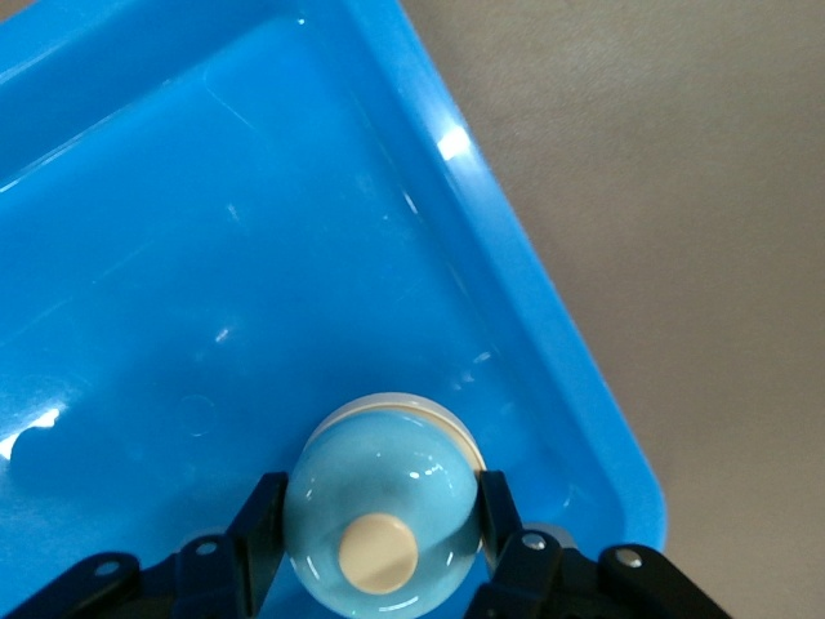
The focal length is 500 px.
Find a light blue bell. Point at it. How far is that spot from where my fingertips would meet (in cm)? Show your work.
Where the fingertips would meet: pixel (382, 493), depth ≈ 16.4 cm
Light blue bell: pixel (380, 524), depth ≈ 12.5 cm
Ahead = object depth − fingertip depth = 12.5 − 16.4 = -3.9 cm
Right of the fingertips ≈ 0.2 cm
Down from the fingertips ≈ -0.6 cm
Distance = √(ahead² + right² + down²) = √((-3.9)² + 0.2² + (-0.6)²) = 4.0 cm
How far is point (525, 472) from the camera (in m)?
0.20
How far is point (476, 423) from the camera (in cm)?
19.4
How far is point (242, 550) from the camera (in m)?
0.12
